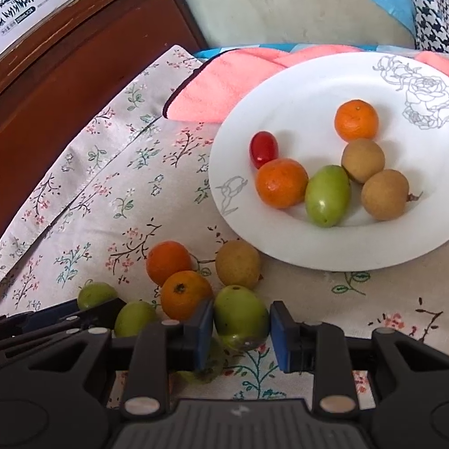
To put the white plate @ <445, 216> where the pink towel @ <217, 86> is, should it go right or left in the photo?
Left.

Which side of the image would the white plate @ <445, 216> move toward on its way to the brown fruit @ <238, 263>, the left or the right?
Left.

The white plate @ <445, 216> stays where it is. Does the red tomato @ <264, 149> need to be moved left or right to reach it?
Right.

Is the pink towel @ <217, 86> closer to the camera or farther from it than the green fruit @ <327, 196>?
Farther.

